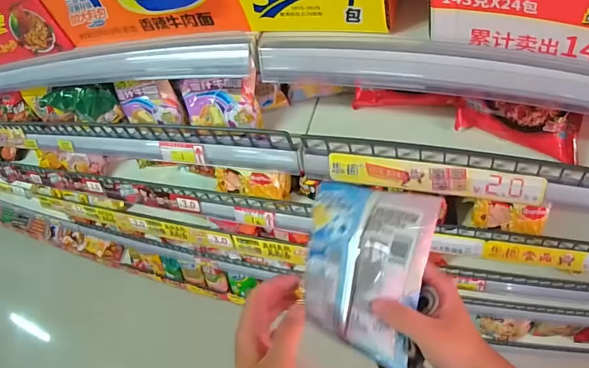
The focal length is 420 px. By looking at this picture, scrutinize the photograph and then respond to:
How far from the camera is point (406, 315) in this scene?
34.7cm

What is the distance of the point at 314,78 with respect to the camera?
1.926 ft

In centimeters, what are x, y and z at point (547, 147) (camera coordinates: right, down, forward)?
(32.2, -5.0, 46.2)

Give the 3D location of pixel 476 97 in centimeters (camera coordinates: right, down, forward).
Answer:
(23.1, -11.3, 49.2)

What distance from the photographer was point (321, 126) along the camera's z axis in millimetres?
584

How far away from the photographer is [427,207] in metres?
0.338

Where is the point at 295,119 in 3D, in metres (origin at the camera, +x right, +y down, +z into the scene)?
(0.000, -0.094, 0.608)

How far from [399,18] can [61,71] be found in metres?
0.518

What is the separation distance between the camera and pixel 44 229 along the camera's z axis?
196.8 centimetres

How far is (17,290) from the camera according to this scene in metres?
2.188

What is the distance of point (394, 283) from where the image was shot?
1.135 ft

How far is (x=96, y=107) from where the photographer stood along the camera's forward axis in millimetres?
613

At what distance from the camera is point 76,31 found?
490 millimetres

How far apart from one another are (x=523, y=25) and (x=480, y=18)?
0.037 meters
